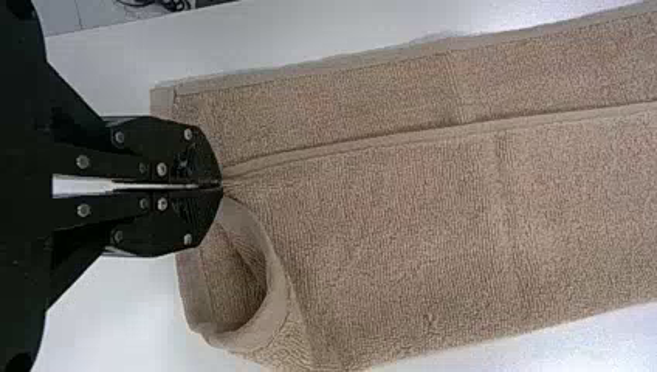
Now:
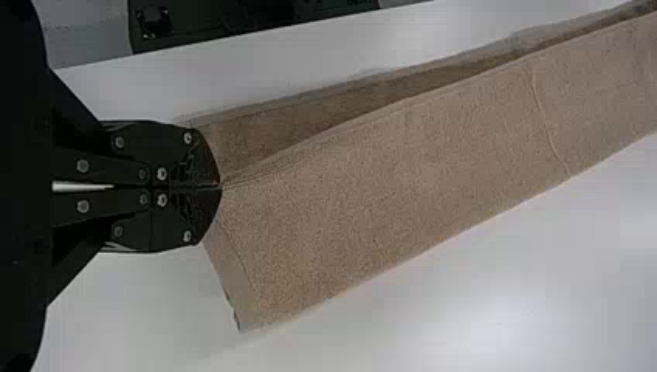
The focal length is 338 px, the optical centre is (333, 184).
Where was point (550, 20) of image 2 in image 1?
out of view
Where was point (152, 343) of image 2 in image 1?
out of view
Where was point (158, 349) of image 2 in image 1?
out of view
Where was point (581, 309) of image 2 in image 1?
out of view
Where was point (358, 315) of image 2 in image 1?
out of view
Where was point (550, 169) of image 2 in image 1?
out of view
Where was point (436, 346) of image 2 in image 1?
out of view
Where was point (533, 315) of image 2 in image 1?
out of view
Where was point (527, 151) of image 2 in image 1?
out of view
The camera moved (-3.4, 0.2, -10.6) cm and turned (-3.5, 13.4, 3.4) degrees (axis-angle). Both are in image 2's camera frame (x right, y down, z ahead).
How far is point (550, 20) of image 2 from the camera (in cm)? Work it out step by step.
Match in image 1: out of view, so can't triangulate
Depth by eye ≈ 41.4 cm
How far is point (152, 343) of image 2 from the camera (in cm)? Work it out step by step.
Match in image 1: out of view, so can't triangulate
Depth by eye ≈ 27.0 cm
